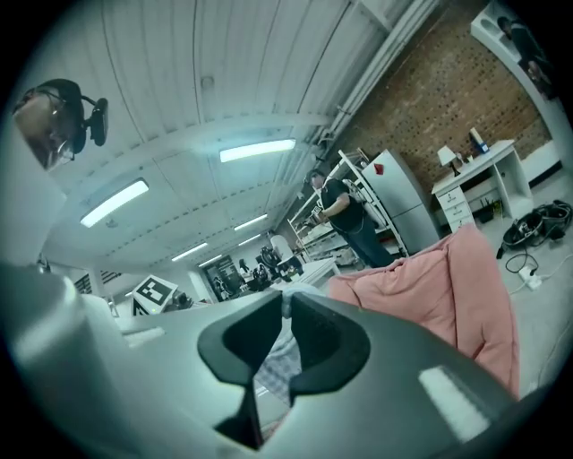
Which one is more distant from the lens: the spot at pixel x=209, y=126 or the spot at pixel x=350, y=267? Reply in plain English.
Answer: Of the spot at pixel x=209, y=126 and the spot at pixel x=350, y=267, the one farther from the camera is the spot at pixel x=350, y=267.
The spot at pixel x=214, y=123 and the spot at pixel x=371, y=109: which of them is farther from the lens? Reply in plain English.
Answer: In terms of distance to the camera, between the spot at pixel x=214, y=123 and the spot at pixel x=371, y=109 the larger belongs to the spot at pixel x=371, y=109.
Which is nearest the camera out of the spot at pixel x=329, y=240 and the spot at pixel x=281, y=221? Reply in plain English.
Answer: Checking the spot at pixel x=329, y=240 against the spot at pixel x=281, y=221, the one with less depth is the spot at pixel x=329, y=240.
Where along the depth axis is the spot at pixel x=268, y=174, counting from the camera in m? Reply in plain English.
Answer: The camera is separated from the spot at pixel x=268, y=174 by 3.23 meters.
How far is the spot at pixel x=329, y=240 to the spot at pixel x=350, y=267 in m? Reply in plain English.
Answer: The estimated distance from the spot at pixel x=350, y=267 to the spot at pixel x=329, y=240 is 0.83 meters.
